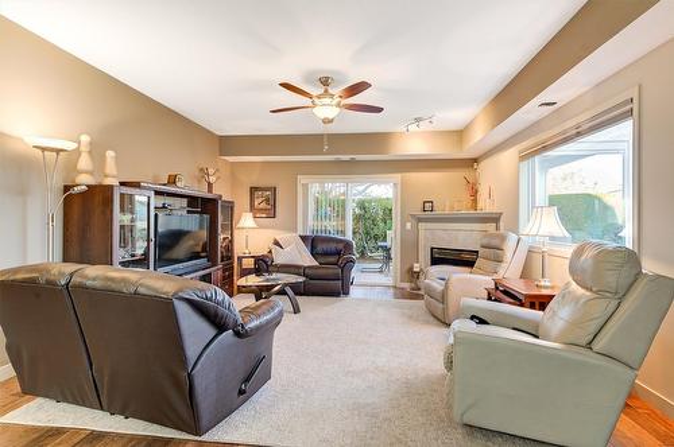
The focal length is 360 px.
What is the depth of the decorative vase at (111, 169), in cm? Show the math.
Edge pixels: (112, 150), (110, 184)
Actual size: about 33.3 cm
Size in pixels = sqrt((112 - 110)^2 + (184 - 150)^2) = 34 px
Depth = focal length * actual size / size in pixels = 360 * 33.3 / 34 = 352.6 cm
